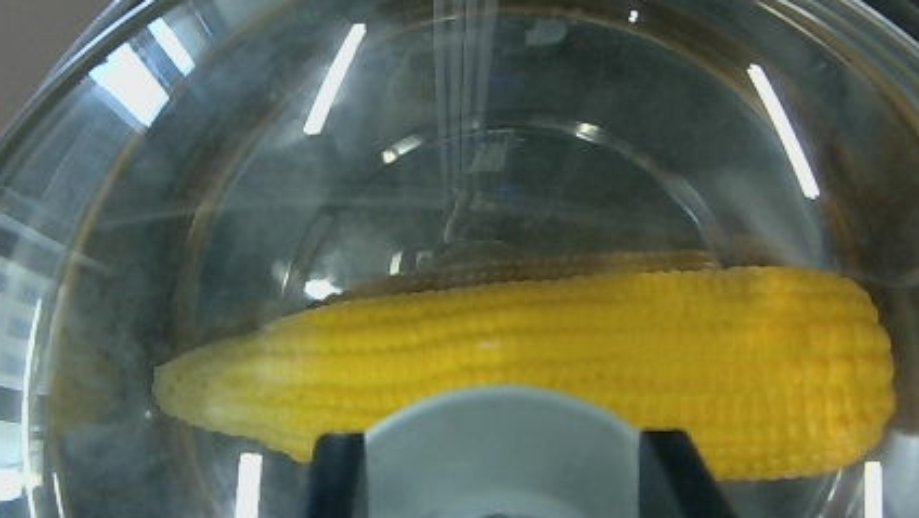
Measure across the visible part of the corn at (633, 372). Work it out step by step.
True span: about 17.8 cm
Edges: (157, 372), (891, 372)
Span in the image = 891 - 157 = 734 px
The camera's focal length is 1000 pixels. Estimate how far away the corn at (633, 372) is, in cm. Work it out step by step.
Distance from the camera = focal length * true span / span in the image = 1000 * 17.8 / 734 = 24.3 cm
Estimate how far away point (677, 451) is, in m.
0.144
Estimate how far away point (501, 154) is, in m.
0.278
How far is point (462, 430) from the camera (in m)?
0.157
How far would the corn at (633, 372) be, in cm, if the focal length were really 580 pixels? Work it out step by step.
Distance from the camera = focal length * true span / span in the image = 580 * 17.8 / 734 = 14.1 cm
